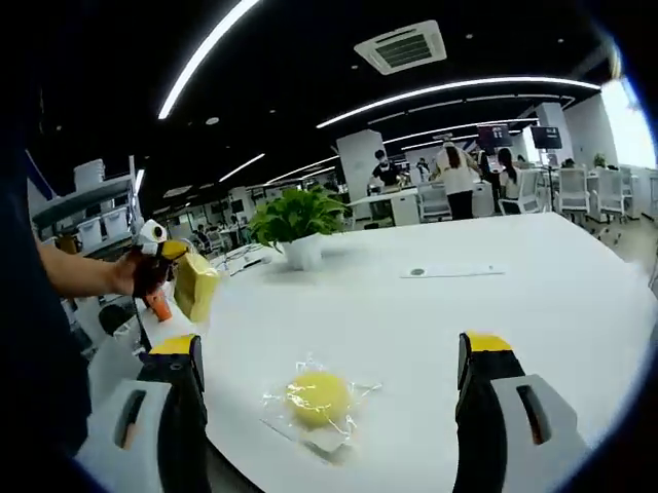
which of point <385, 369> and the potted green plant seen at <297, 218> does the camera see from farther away the potted green plant seen at <297, 218>
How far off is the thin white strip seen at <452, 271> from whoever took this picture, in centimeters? 50.7 centimeters
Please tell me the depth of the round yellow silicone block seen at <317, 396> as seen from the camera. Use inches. 8.6 inches
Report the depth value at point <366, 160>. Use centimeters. 527.3 centimeters
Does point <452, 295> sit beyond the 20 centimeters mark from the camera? yes
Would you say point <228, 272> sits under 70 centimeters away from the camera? no
